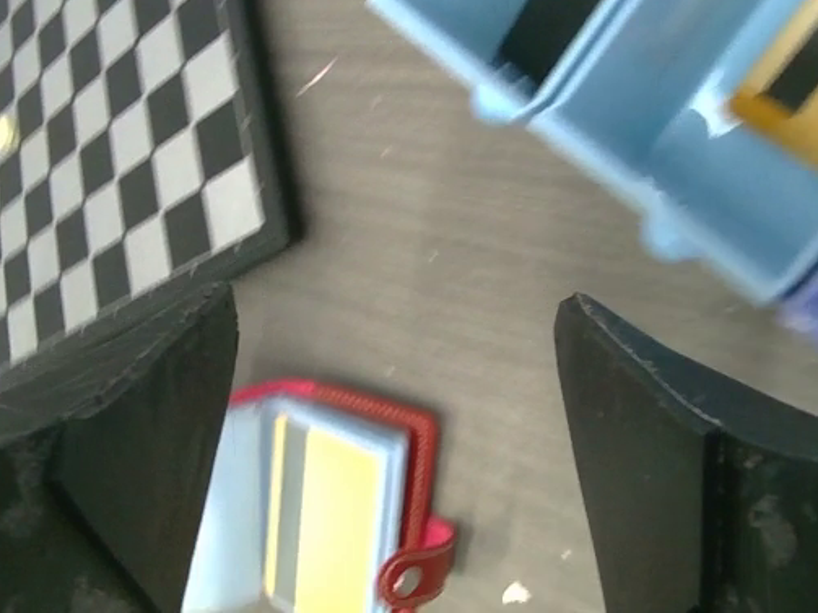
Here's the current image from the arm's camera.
[request] what sideways move puts the gripper in line with the red cover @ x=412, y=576? I need it in cm. Use signs: + is right.
[reply] 0.4
[request] So how far away from us is the red cover in this picture? I need it in cm.
[reply] 26.0
